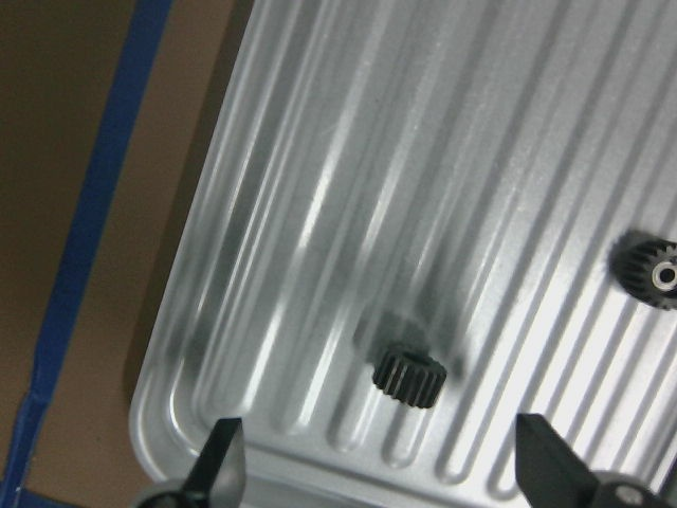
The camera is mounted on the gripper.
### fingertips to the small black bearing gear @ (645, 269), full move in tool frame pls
Right: 0.083 metres, then up: 0.053 metres, then back: 0.002 metres

